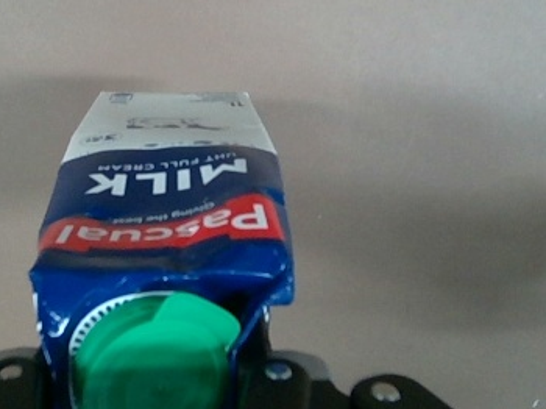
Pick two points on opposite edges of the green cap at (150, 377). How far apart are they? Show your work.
Actual size ≈ 3.1 cm
Endpoints: (69, 377), (228, 377)
Size in the image = 228 - 69 = 159 px
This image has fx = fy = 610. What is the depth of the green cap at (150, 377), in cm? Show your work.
Depth = focal length * actual size / size in the image = 610 * 3.1 / 159 = 11.9 cm
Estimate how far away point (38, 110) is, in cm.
38.8
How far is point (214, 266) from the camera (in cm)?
12.2
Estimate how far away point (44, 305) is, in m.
0.118
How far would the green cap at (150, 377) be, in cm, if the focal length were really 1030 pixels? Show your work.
Depth = focal length * actual size / size in the image = 1030 * 3.1 / 159 = 20.1 cm
